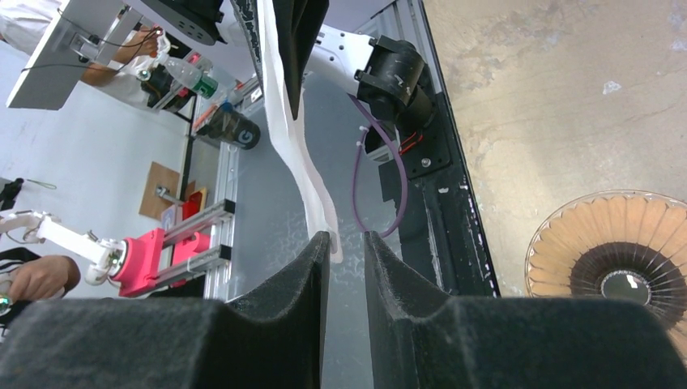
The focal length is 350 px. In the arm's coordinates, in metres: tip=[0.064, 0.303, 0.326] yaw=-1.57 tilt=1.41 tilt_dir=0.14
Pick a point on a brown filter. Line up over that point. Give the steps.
Brown filter: pixel (607, 253)
Spot straight below the gripper: (531, 319)
Offset right in the picture ≈ 0.085 m
Offset up in the picture ≈ 0.022 m
Picture right, in the arm's axes = (cos(yaw), sin(yaw)) = (cos(-1.57), sin(-1.57)) = (0.001, -1.000)
Picture up, in the arm's axes = (-sin(yaw), cos(yaw)) = (1.000, 0.001)
Move = offset right * picture right + offset up * picture up = 0.085 * (0.001, -1.000) + 0.022 * (1.000, 0.001) = (0.022, -0.085) m
Goal = tip + move = (0.064, 0.303) + (0.022, -0.085) = (0.086, 0.218) m
Length of the move = sqrt(0.022^2 + (-0.085)^2) = 0.088 m
Lined up to begin with (within 0.02 m)? 0.088 >= 0.02, so no
